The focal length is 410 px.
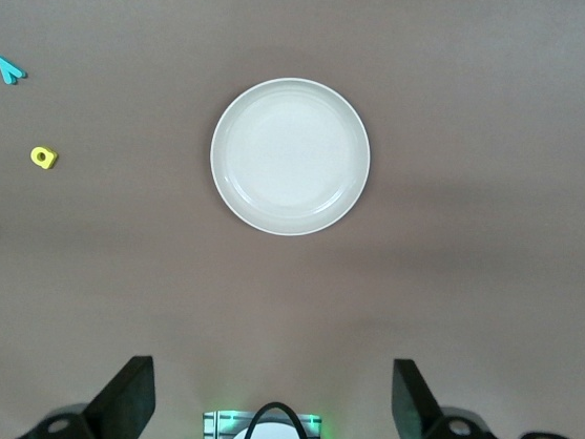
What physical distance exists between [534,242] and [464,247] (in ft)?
0.34

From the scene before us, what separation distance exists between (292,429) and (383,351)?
8.01 inches

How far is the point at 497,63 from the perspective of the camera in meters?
0.49

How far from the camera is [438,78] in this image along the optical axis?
498 millimetres

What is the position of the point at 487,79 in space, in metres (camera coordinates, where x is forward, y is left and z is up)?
(0.498, -0.244, 0.175)

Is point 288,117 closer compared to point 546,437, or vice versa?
point 546,437

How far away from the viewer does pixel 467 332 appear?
0.62 meters

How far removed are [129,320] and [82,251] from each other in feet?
0.41

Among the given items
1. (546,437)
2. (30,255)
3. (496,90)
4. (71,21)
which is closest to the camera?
(546,437)

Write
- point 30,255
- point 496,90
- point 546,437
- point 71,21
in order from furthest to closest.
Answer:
point 30,255 → point 496,90 → point 71,21 → point 546,437

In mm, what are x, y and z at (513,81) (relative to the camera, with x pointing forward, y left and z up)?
(499, -277, 174)

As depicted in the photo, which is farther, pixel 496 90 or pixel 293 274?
pixel 293 274

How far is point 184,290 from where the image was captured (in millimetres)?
593

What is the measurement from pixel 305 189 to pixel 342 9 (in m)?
0.22

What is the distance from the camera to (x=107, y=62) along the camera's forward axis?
48.7 centimetres

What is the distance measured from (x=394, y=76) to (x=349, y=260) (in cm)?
25.4

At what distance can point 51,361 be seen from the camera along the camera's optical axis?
632mm

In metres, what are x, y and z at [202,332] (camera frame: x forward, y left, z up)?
(0.618, 0.136, -0.171)

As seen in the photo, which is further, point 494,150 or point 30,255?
point 30,255

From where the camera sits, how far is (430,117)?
0.51 metres

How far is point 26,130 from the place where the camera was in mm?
514

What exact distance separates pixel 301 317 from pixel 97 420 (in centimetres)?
51.0

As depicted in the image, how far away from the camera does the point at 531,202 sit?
1.815 feet
